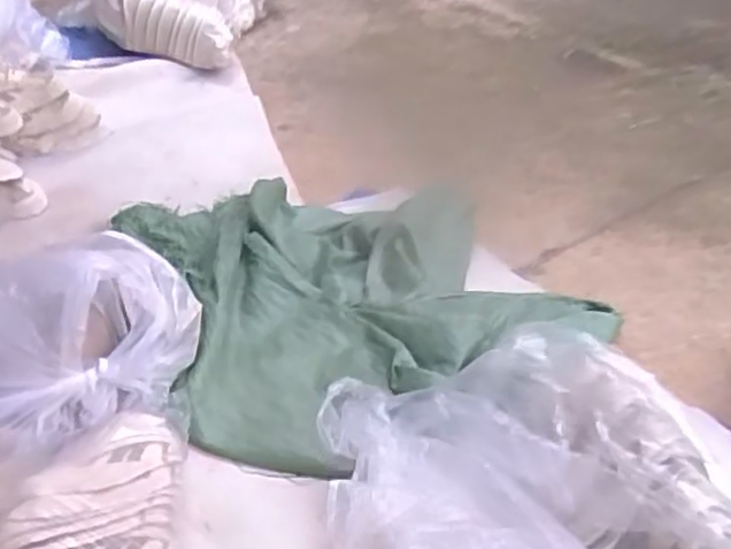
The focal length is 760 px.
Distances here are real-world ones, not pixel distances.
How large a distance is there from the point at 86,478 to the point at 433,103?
4.622 ft

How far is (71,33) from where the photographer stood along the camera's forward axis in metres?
2.06

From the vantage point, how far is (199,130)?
1650mm

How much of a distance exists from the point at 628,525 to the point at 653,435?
102 millimetres

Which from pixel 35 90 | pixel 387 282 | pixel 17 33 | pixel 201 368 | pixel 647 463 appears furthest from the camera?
pixel 17 33

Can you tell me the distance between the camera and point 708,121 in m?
1.73

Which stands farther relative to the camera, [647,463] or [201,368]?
[201,368]

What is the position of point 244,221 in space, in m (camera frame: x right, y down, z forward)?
(-0.204, -0.088, 1.273)

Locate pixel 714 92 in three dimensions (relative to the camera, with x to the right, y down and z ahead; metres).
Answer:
(0.819, -0.425, 1.830)

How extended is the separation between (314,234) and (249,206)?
122mm

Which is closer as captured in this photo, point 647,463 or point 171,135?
point 647,463

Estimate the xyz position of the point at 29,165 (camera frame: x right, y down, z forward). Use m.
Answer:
(-0.690, -0.223, 1.556)

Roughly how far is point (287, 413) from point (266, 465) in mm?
77

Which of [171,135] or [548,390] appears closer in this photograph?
[548,390]

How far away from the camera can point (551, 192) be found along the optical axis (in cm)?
145.1

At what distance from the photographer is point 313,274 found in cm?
123.5

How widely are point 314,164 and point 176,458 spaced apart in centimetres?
84.0

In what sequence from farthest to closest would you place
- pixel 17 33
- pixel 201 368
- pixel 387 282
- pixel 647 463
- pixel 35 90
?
pixel 17 33 → pixel 35 90 → pixel 387 282 → pixel 201 368 → pixel 647 463

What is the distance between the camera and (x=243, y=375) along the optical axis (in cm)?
105.8

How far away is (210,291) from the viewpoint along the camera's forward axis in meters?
1.17

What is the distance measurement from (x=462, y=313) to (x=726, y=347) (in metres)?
0.40

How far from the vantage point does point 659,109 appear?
178.8cm

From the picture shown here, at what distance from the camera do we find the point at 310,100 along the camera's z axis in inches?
70.17
